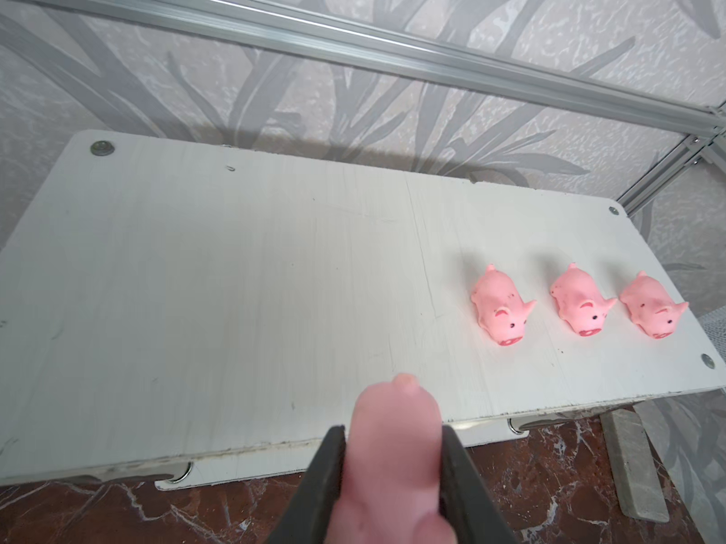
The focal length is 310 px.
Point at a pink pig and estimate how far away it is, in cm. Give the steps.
Pixel: (502, 310)
Edge pixels: (482, 327), (516, 289)
Size in pixels = √((516 − 482)² + (327 − 289)²) = 51 px
Real size ≈ 3.3 cm
Distance from the camera = focal length × real size ÷ size in pixels = 310 × 3.3 ÷ 51 = 20.1 cm
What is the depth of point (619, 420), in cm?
57.2
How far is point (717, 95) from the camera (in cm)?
50.3
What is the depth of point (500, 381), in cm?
19.7
